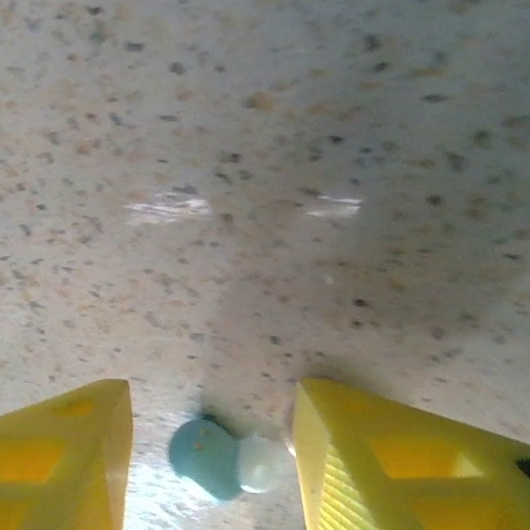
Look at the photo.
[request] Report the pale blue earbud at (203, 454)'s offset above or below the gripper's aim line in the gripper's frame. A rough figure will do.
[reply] Down 4 cm.
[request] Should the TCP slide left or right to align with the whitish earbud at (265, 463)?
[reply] Right.
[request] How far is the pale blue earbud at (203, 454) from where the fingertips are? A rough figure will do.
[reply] Approx. 4 cm.
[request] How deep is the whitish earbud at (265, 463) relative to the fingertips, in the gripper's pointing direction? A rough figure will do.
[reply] Approx. 2 cm.
